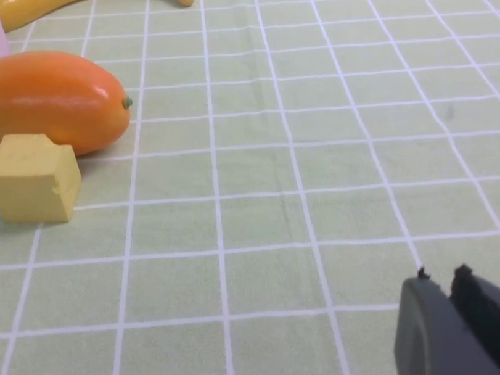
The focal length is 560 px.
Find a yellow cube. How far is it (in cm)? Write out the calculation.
Pixel: (32, 176)
Edge pixels: (33, 134), (33, 222)
Span in the image = 222 - 134 = 88 px
Actual span ~ 4.9 cm
Distance = focal length * actual span / span in the image = 560 * 4.9 / 88 = 31.2 cm
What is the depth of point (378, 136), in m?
0.36
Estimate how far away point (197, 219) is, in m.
0.31
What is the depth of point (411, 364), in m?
0.10
